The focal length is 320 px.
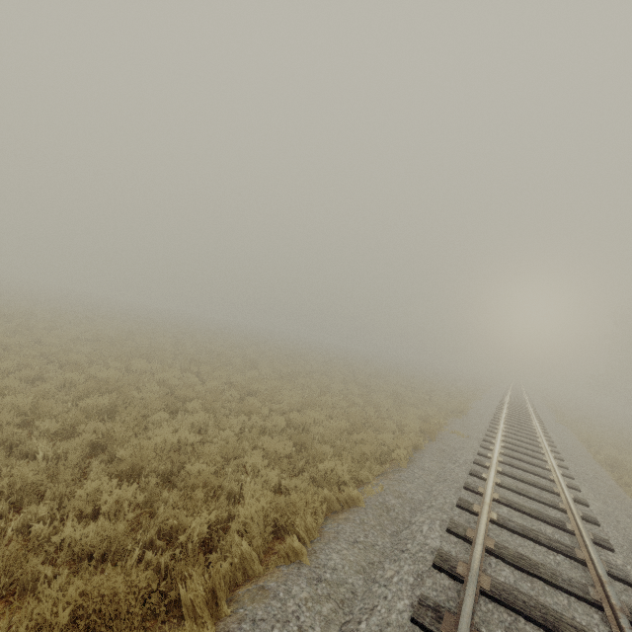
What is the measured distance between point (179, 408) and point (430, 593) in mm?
7809

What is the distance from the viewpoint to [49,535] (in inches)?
159

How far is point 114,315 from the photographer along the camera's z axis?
28016 mm

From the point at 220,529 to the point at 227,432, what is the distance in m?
2.96

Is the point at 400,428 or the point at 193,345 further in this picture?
the point at 193,345

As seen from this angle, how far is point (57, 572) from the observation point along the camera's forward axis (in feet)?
11.8

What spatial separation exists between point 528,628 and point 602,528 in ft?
15.2

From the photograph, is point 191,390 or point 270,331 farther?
point 270,331

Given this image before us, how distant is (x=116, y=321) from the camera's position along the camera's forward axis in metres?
24.2

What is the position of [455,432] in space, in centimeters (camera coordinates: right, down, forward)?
(551, 458, 1246)

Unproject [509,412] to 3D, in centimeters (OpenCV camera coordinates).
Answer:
(1233, 615, 2019)

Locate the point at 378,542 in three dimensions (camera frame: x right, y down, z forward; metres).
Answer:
(0.94, 3.39, 4.73)

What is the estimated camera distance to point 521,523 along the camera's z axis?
5836mm

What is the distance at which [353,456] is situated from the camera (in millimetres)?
8344

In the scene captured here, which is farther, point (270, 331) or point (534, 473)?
point (270, 331)

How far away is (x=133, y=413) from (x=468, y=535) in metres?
6.94

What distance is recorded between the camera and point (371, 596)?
3645mm

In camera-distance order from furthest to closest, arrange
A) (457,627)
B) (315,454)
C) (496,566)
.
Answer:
(315,454), (496,566), (457,627)

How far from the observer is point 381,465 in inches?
348

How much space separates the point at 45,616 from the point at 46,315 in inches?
854

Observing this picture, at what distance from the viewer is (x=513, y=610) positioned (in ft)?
12.3

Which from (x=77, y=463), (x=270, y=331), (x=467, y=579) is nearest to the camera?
(x=467, y=579)
